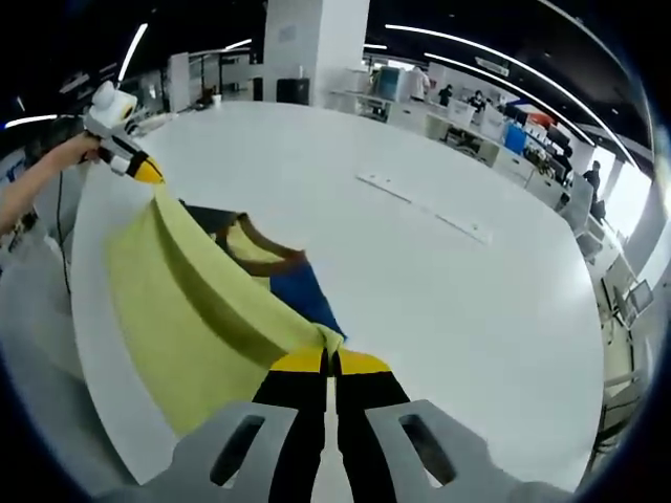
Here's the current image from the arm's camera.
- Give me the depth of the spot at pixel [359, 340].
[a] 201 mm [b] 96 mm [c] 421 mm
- a
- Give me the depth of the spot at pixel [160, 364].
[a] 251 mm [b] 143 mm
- b
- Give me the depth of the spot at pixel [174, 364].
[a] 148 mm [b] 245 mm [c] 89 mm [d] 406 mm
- a
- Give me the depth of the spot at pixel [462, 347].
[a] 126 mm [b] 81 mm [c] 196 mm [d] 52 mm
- c
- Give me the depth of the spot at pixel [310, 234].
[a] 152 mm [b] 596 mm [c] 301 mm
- c
